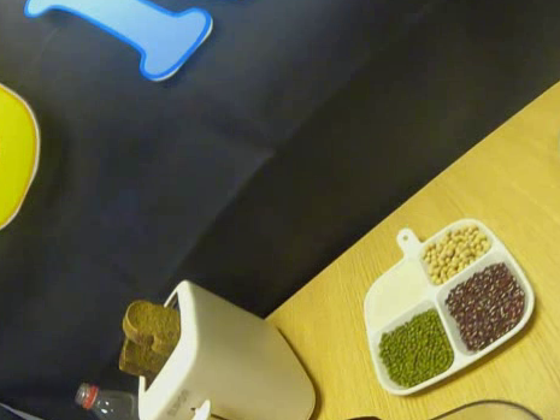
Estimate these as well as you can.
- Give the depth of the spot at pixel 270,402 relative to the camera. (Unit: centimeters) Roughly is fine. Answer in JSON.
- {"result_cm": 31}
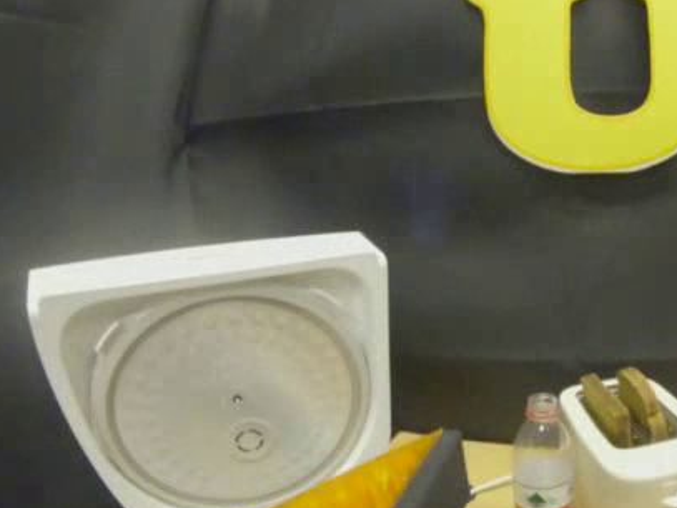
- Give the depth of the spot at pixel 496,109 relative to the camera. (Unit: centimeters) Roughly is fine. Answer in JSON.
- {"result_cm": 66}
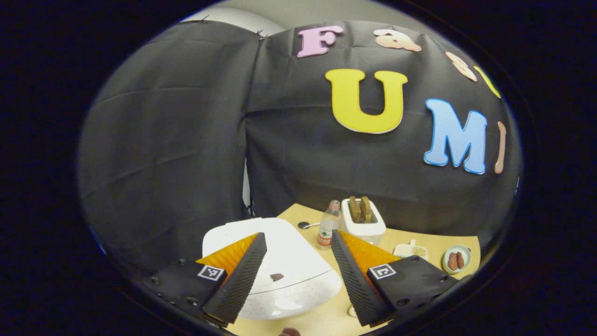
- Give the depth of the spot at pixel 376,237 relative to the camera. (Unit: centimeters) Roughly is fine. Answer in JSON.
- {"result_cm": 32}
